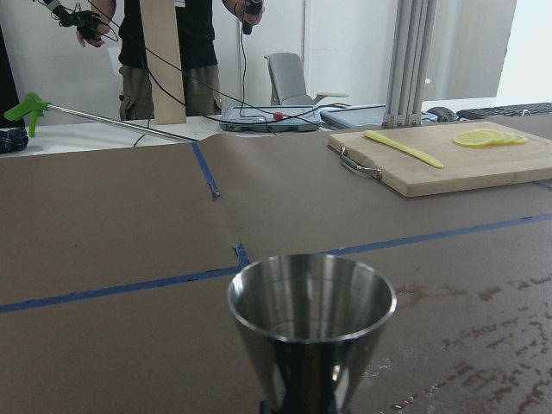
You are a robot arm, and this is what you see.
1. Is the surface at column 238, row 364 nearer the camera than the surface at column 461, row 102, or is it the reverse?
The surface at column 238, row 364.
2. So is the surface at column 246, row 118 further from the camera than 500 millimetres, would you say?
Yes.
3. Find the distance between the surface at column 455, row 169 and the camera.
511 millimetres.
